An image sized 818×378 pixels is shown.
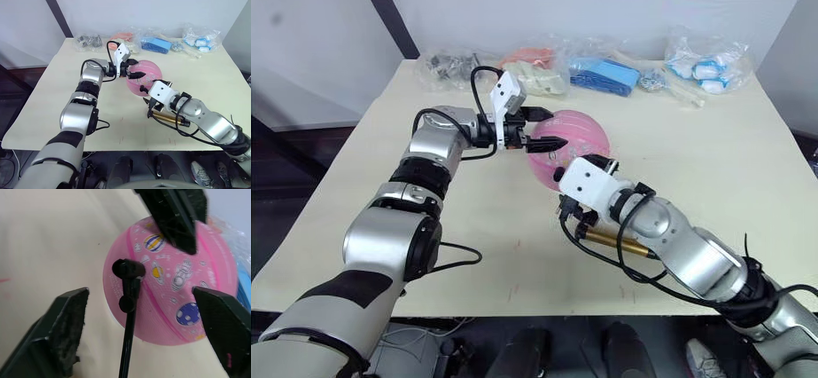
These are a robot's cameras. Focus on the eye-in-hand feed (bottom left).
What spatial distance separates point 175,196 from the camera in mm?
106

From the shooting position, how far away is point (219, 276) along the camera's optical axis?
4.77 inches

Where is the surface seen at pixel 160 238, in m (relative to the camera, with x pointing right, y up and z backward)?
(0.029, 0.037, -0.129)

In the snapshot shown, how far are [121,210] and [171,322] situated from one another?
15.88 inches

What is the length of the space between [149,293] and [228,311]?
2.54 inches

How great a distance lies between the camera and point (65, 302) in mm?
68

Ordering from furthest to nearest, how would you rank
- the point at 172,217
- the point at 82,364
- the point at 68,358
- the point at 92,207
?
the point at 92,207, the point at 82,364, the point at 172,217, the point at 68,358

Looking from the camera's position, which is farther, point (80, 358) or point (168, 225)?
point (80, 358)

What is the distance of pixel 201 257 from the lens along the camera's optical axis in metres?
0.123

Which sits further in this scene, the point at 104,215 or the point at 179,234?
the point at 104,215

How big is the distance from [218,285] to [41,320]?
0.120 meters

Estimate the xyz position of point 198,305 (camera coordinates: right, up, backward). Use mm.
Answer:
(45, -14, -94)

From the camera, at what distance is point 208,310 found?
83 mm

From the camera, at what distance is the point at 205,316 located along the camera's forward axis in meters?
0.086

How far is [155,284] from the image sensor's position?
4.87 inches

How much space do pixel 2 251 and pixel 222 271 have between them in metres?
0.287

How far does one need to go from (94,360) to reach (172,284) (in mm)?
162

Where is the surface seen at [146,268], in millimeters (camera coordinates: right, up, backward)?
(16, 11, -125)

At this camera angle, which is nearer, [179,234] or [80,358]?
[179,234]

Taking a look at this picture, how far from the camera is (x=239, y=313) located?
2.46 inches

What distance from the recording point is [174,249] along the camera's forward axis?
0.124 m

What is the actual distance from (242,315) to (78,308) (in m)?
0.076

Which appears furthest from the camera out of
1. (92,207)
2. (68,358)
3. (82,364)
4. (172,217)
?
(92,207)
